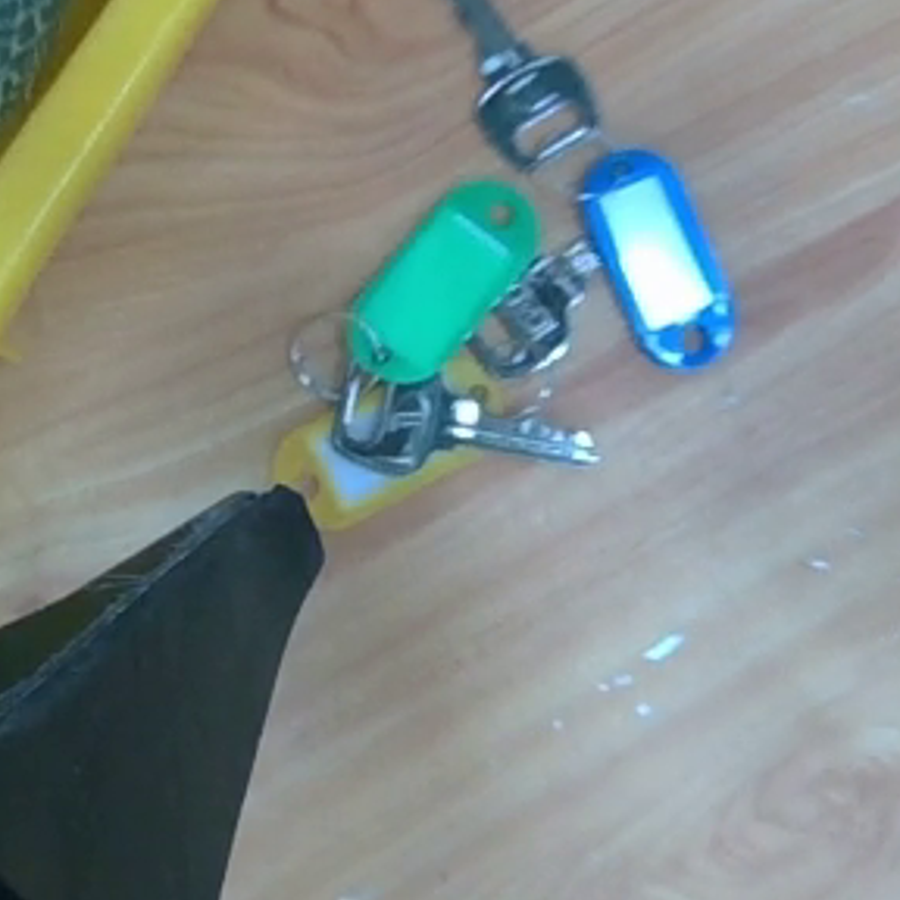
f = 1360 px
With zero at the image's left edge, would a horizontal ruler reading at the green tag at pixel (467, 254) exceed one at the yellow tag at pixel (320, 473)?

yes

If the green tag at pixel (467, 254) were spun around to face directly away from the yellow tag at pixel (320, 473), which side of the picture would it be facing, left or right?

right

